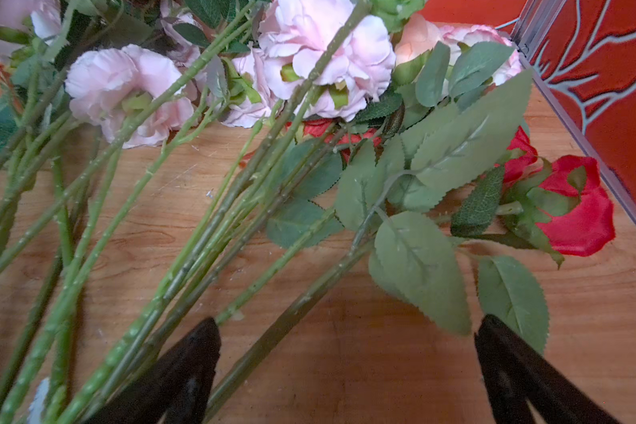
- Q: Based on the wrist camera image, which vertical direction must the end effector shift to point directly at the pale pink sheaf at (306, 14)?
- up
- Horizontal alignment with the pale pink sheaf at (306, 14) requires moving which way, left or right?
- left
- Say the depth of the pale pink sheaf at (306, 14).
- 5.9 inches
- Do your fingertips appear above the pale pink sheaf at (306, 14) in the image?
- no
